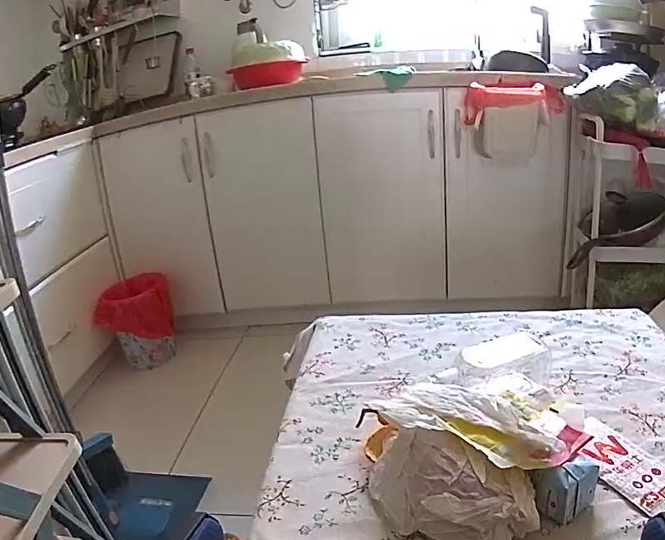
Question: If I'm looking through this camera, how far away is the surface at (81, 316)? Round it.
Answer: In this image, the depth of the surface at (81, 316) is roughly 148 centimetres.

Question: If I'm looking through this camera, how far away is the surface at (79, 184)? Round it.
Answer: In this image, the depth of the surface at (79, 184) is roughly 151 centimetres.

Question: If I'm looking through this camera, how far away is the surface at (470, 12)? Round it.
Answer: In this image, the depth of the surface at (470, 12) is roughly 180 centimetres.

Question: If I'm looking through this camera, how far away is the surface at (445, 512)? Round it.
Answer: In this image, the depth of the surface at (445, 512) is roughly 36 centimetres.

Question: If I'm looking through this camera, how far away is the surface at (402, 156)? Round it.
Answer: In this image, the depth of the surface at (402, 156) is roughly 147 centimetres.

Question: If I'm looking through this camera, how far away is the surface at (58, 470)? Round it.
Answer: In this image, the depth of the surface at (58, 470) is roughly 40 centimetres.

